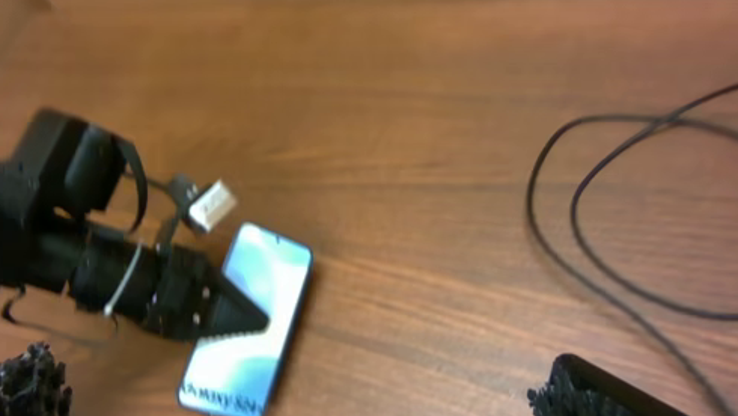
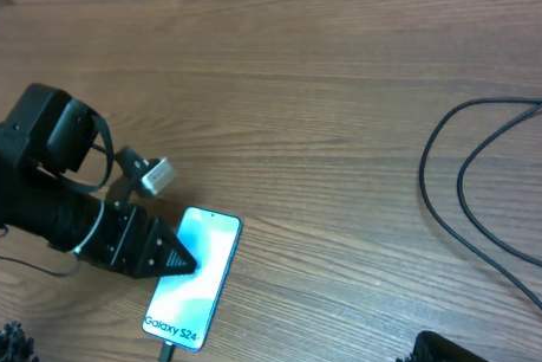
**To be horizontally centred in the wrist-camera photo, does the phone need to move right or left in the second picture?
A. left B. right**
B

